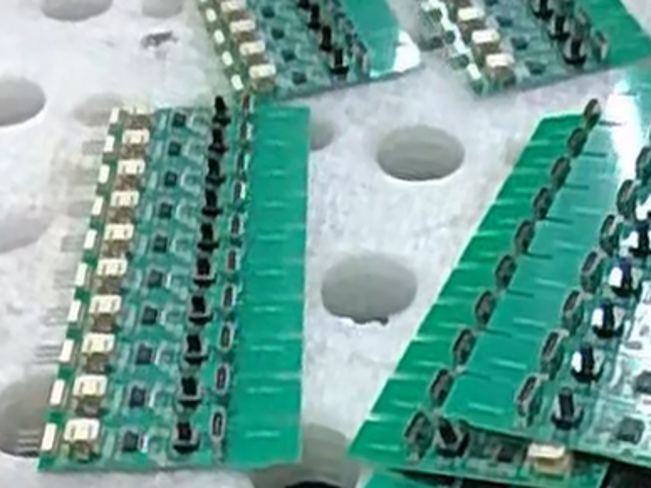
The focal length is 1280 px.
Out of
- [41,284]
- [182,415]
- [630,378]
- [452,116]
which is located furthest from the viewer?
[452,116]

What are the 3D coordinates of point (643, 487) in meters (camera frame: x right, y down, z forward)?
(0.069, 0.053, 0.278)

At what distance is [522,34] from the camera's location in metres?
0.425

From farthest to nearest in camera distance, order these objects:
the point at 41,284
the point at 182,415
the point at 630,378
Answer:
1. the point at 41,284
2. the point at 182,415
3. the point at 630,378

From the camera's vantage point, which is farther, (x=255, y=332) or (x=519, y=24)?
(x=519, y=24)

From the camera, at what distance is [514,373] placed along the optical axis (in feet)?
0.936

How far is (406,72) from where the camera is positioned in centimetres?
41.4

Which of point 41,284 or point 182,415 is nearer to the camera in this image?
point 182,415

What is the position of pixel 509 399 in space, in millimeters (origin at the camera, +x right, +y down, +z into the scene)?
(40, 34, 281)

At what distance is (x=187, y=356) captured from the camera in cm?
32.5

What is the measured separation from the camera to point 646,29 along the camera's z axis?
42.5cm

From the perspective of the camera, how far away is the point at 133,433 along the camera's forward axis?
309 millimetres

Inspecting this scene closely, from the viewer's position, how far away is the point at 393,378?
0.319m

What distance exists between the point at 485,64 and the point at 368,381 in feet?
0.437

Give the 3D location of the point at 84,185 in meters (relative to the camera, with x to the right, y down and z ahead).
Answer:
(-0.071, -0.017, 0.378)

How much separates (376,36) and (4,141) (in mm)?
126

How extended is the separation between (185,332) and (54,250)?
0.170 feet

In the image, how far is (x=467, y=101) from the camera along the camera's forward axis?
40.1cm

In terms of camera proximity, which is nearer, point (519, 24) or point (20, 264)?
point (20, 264)

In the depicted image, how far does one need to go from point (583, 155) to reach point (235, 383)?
113 millimetres

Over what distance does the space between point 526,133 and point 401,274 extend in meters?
0.067

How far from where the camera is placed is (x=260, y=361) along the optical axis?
324mm

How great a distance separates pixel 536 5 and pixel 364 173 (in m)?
0.098
